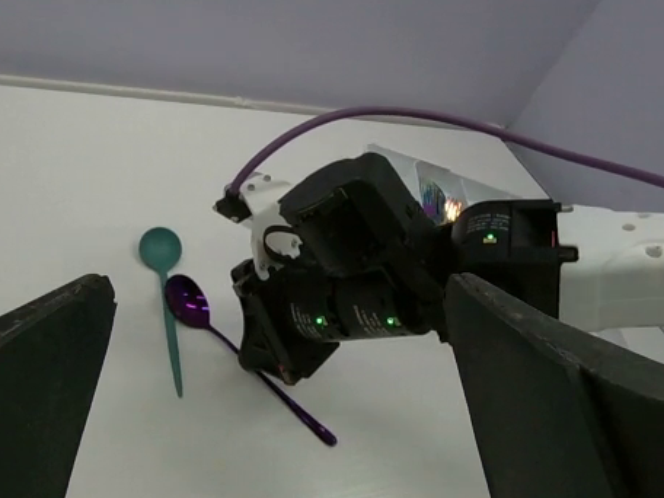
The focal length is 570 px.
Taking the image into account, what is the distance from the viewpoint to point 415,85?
947 millimetres

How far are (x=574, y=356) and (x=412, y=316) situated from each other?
269mm

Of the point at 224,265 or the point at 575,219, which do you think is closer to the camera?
the point at 575,219

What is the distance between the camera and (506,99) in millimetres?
1053

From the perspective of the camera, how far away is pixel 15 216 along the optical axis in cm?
52.0

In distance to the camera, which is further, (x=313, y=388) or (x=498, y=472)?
(x=313, y=388)

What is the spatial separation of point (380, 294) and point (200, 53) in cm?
54.4

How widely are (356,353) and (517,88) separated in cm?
68.6

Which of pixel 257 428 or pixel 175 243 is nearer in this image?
pixel 257 428

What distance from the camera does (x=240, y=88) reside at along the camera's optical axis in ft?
2.714

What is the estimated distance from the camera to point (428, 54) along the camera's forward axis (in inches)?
35.58

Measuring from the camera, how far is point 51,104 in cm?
64.5

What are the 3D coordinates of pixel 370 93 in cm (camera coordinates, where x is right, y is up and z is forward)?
(6.3, 25.4, 92.6)

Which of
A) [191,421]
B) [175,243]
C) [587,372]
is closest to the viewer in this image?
[587,372]

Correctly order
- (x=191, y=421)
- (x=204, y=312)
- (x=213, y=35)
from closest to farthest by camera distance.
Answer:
1. (x=191, y=421)
2. (x=204, y=312)
3. (x=213, y=35)

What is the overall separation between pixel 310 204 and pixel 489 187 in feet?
1.865

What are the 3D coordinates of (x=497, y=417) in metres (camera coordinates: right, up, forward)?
(0.033, -0.033, 0.116)

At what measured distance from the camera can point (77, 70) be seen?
2.352 feet

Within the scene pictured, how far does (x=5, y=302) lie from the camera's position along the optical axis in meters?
0.459

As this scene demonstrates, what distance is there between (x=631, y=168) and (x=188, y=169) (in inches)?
26.68

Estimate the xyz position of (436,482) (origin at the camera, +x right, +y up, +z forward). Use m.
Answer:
(0.091, -0.204, 0.513)

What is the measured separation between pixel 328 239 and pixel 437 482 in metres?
0.290

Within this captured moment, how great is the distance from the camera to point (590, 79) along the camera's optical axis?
966mm
